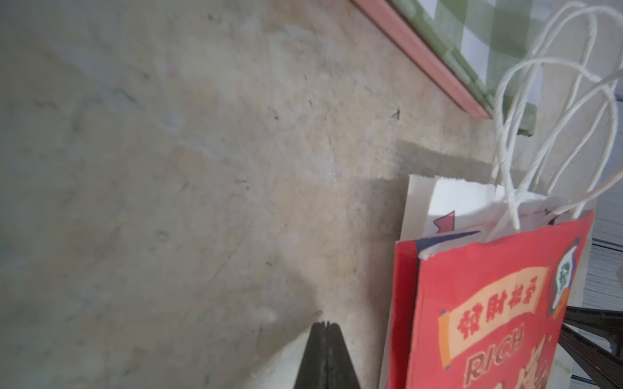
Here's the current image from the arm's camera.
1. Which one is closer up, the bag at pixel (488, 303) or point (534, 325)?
bag at pixel (488, 303)
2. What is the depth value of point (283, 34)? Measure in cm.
7.7
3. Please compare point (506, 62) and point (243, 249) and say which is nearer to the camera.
point (243, 249)
